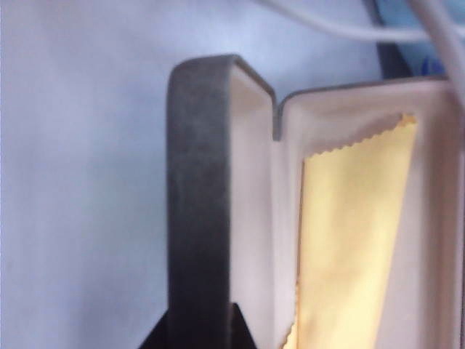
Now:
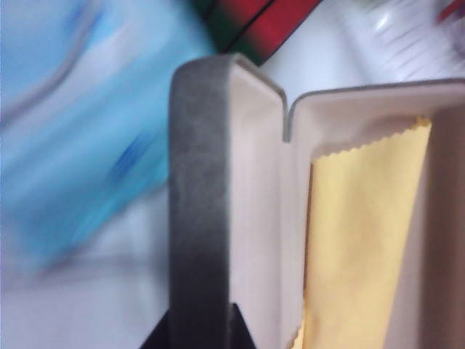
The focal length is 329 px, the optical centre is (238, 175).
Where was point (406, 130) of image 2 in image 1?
moved
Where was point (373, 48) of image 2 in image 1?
out of view
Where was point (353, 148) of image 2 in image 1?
moved
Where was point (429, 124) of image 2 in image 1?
moved
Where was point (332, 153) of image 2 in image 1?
moved
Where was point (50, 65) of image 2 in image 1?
out of view
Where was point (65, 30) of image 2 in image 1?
out of view
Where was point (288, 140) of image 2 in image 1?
moved
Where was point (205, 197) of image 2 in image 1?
moved
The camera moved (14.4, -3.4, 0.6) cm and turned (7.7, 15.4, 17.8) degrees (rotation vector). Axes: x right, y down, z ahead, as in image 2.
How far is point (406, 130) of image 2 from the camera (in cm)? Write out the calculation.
Same point in image 1: it moved, so can't triangulate
Depth by eye ≈ 11.7 cm
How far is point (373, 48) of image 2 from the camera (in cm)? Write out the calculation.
Same point in image 1: out of view, so can't triangulate
Depth by eye ≈ 26.2 cm
